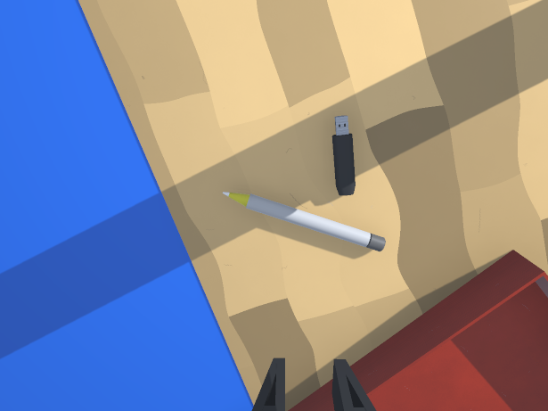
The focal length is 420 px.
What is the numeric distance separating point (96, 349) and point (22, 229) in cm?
10.8

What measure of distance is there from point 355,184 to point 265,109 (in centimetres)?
7.9

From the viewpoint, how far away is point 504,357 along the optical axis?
32.2 cm

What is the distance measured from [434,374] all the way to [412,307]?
0.062 metres

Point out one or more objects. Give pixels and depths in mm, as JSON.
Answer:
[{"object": "plug", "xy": [343, 157], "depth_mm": 277}, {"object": "pen", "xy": [309, 220], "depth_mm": 290}]

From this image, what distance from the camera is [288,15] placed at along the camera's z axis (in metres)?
0.266

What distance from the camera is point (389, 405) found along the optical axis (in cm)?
33.7

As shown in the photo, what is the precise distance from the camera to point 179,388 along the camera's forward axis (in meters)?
0.343

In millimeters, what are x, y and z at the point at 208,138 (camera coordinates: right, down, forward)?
(-45, -45, 287)

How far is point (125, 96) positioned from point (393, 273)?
22.5cm

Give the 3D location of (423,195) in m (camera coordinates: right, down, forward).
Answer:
(0.105, -0.007, 0.294)

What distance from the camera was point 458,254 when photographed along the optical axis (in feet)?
0.998

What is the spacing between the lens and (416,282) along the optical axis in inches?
12.24

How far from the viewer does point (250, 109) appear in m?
0.281

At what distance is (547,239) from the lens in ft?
0.982
